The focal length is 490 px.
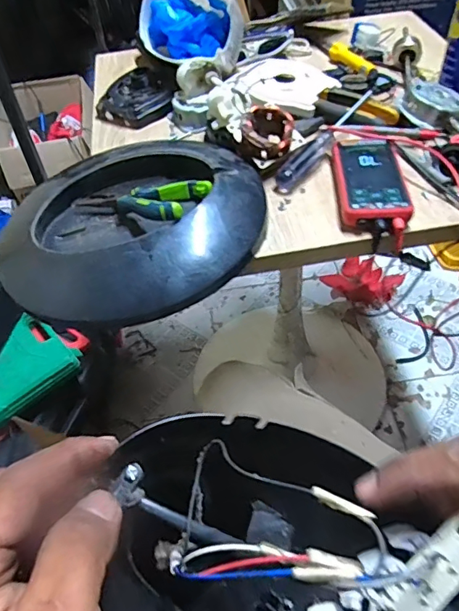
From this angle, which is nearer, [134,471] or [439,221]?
[134,471]

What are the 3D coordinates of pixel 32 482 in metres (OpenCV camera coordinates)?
(-0.081, 0.072, 0.202)

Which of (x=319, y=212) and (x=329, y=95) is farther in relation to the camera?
(x=329, y=95)

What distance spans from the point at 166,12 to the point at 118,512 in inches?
26.60

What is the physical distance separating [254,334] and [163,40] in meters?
0.765

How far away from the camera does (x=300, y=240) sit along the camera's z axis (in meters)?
0.543

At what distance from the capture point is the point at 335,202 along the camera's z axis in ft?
1.876

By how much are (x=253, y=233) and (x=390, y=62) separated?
46.0cm

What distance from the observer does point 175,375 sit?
1.308m

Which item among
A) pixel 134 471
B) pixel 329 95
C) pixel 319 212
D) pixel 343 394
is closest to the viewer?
pixel 134 471

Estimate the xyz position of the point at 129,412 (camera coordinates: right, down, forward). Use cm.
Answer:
(-25.1, 26.8, 123.8)

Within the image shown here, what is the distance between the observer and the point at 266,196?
0.586m

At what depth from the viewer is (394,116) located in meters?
0.656

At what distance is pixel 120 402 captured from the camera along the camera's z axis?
1.251 m

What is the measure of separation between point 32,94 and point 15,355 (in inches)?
43.53

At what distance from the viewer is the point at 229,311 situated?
1.457 meters

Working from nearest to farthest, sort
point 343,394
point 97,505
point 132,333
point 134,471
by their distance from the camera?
point 97,505
point 134,471
point 343,394
point 132,333

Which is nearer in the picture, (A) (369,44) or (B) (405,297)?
(A) (369,44)

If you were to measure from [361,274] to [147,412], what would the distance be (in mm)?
738

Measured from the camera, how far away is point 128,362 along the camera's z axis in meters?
1.345

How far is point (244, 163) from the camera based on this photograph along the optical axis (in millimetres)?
586

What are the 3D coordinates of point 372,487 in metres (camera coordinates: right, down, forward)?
(0.065, 0.083, 0.224)

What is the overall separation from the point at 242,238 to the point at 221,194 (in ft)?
0.192
